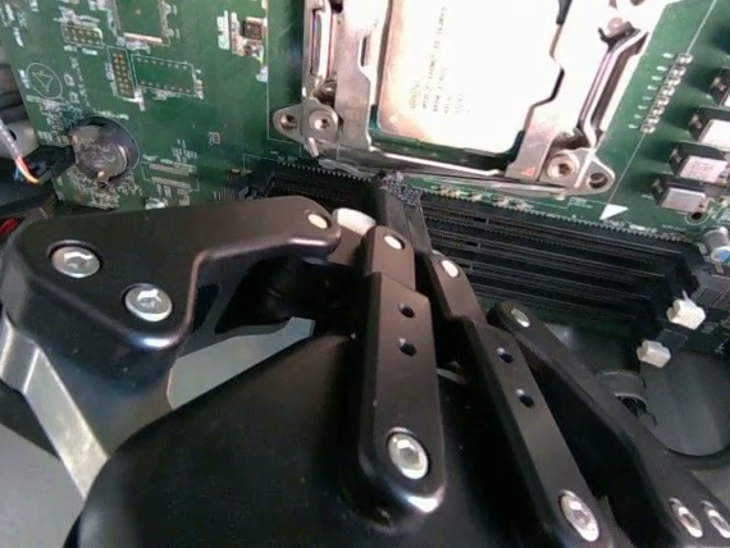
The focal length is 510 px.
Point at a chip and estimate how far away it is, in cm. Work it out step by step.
Pixel: (473, 55)
Opposite edges: (385, 50), (559, 77)
Size in pixels = √((559 − 385)² + (77 − 50)²) = 176 px
Actual size ≈ 4.4 cm
Depth = focal length × actual size / size in pixels = 510 × 4.4 / 176 = 12.8 cm
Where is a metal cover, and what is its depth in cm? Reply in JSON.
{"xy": [345, 62], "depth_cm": 13.4}
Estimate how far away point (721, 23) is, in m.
0.12
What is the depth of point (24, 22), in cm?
15.5
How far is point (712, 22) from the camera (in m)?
0.12
